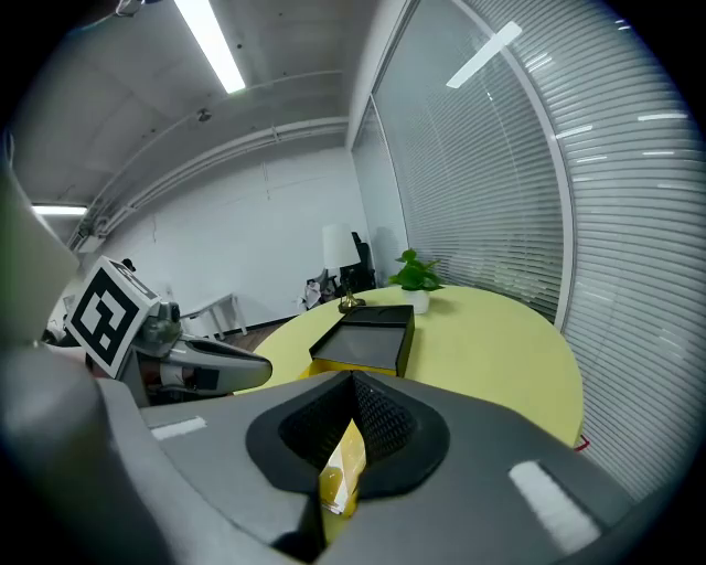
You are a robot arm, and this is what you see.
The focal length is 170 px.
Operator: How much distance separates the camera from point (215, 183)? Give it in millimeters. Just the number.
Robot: 1997
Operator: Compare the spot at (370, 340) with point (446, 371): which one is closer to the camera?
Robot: point (446, 371)
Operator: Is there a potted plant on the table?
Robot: Yes, a leafy green plant in a white pot is on the table.
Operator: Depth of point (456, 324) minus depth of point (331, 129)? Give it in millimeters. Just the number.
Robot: -1382
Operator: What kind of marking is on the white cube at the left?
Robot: A black-and-white square marker pattern
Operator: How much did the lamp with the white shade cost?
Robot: The photo can't tell us what the lamp cost.
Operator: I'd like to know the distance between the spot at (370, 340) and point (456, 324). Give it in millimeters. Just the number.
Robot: 286
